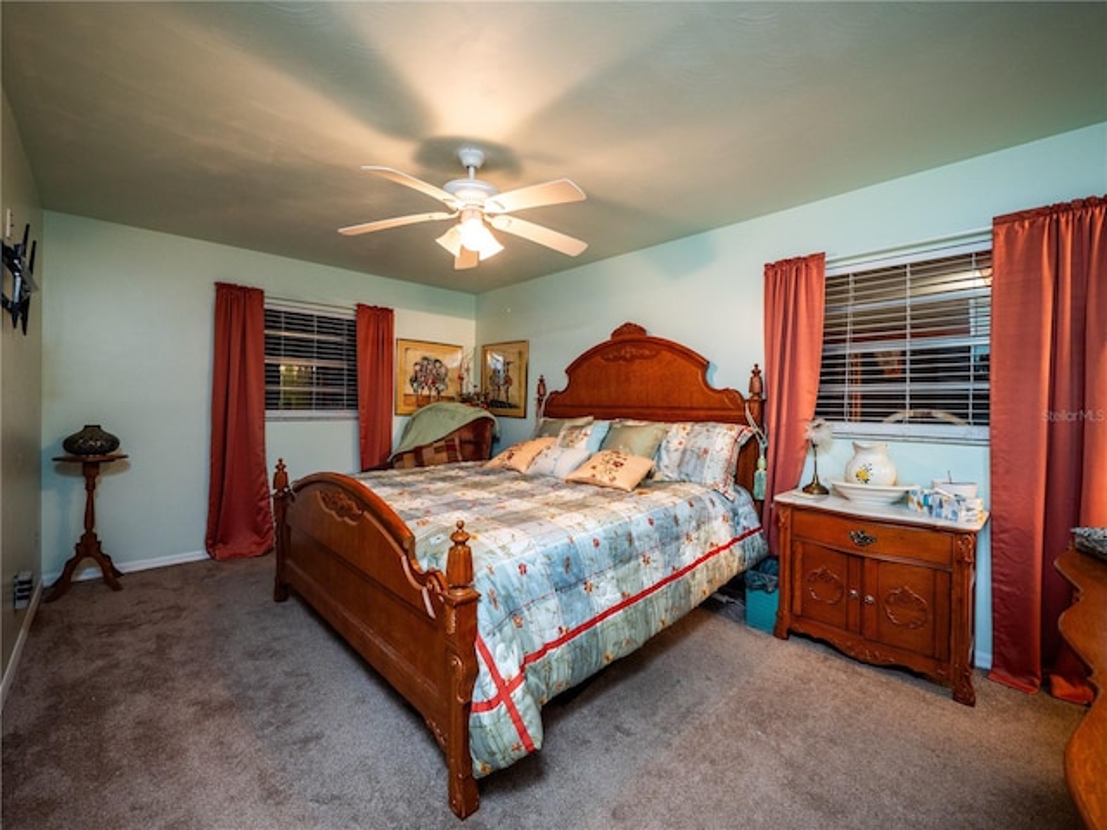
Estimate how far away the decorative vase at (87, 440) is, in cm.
312.1
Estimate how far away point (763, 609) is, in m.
2.778
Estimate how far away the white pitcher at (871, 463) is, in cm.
253.3
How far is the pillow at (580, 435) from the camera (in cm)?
356.1
